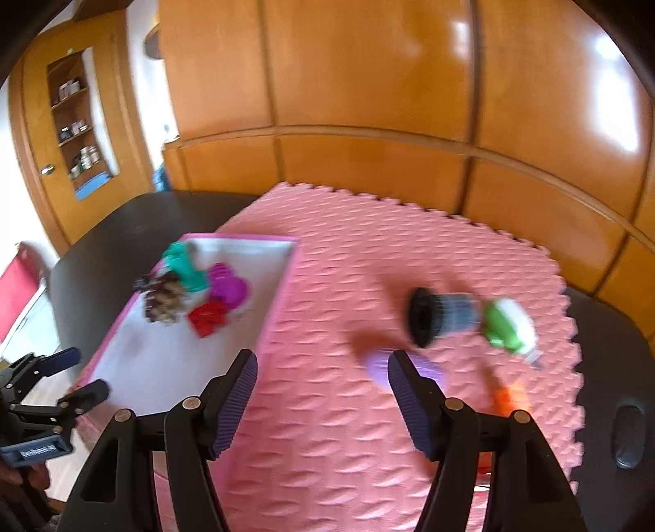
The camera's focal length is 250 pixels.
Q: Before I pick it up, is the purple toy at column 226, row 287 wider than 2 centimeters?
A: Yes.
